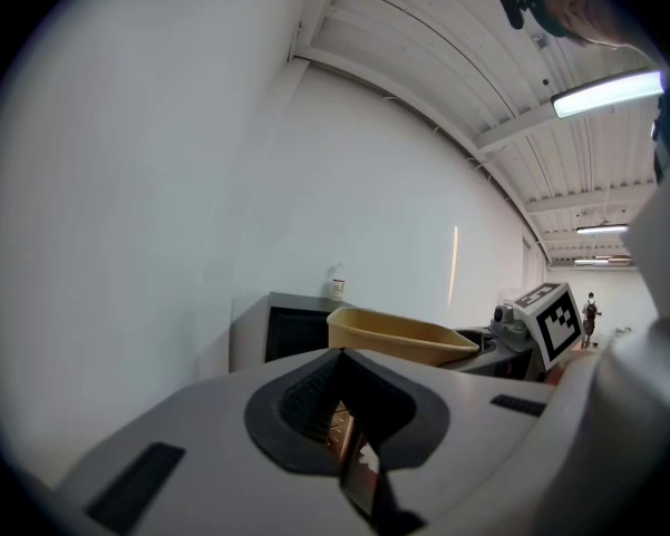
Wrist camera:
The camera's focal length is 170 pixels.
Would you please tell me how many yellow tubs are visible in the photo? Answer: There is one yellow tub.
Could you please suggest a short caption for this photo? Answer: Gripper's view of a white-walled workspace
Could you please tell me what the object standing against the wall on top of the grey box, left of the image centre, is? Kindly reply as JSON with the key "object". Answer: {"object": "bottle"}
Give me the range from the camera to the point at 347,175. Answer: about 0.940 m
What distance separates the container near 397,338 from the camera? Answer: about 0.134 m
